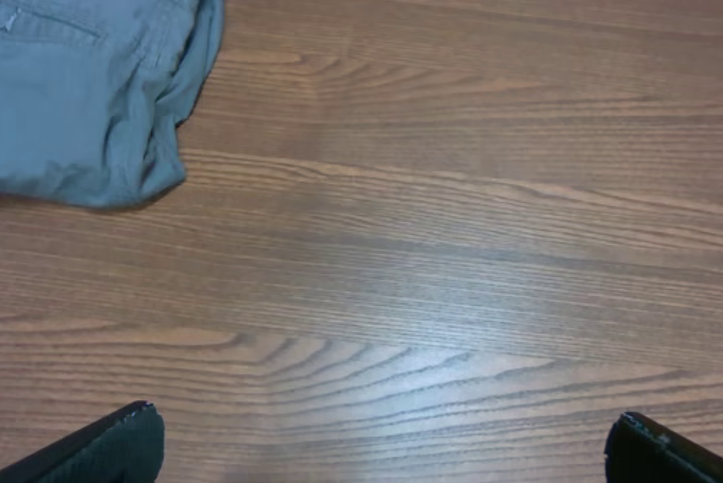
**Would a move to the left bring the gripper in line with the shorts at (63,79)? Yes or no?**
yes

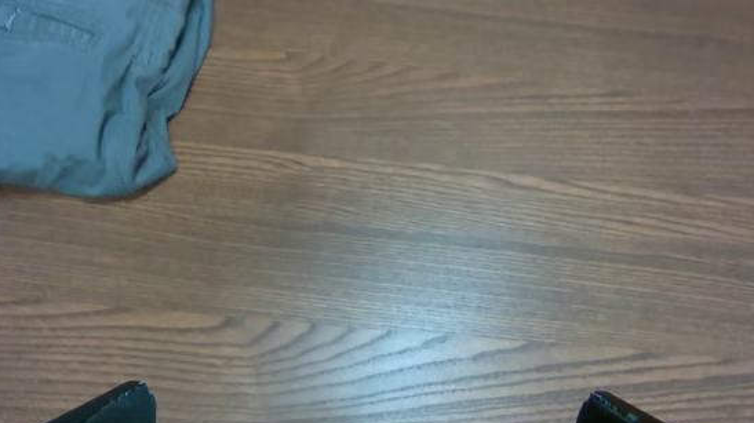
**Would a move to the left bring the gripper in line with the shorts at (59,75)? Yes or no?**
yes

